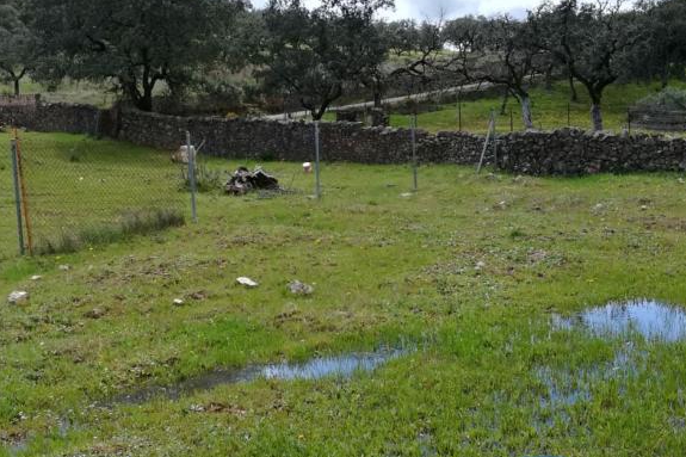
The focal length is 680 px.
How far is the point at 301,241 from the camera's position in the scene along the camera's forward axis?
10.5 meters

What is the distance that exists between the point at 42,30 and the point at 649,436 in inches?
1021

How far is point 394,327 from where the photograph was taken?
6.55m

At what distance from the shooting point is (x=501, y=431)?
4345 millimetres

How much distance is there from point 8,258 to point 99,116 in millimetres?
20104

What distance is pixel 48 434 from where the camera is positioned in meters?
4.60

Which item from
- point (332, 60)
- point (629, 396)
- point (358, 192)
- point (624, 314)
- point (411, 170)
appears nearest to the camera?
point (629, 396)

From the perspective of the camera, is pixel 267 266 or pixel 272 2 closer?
pixel 267 266

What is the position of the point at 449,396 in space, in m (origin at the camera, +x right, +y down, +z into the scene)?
(0.75, 1.19, 4.91)

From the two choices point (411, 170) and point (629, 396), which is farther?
point (411, 170)

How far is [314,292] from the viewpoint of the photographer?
7864mm

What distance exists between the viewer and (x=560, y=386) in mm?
5065

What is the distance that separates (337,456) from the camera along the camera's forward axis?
13.4 ft

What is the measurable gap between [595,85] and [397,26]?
13470 mm

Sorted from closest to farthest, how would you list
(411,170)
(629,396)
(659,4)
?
(629,396), (411,170), (659,4)

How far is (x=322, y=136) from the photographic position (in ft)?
75.7

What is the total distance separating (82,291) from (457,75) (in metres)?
38.0

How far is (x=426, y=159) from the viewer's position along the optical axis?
20.6 m

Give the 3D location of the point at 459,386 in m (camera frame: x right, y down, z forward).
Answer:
(0.86, 1.16, 5.09)

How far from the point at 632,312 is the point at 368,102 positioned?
33541 mm

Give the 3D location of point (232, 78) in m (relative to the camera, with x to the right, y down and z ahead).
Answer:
(-5.63, -7.62, 34.15)

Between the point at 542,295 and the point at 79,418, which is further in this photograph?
the point at 542,295

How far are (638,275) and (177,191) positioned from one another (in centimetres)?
1088
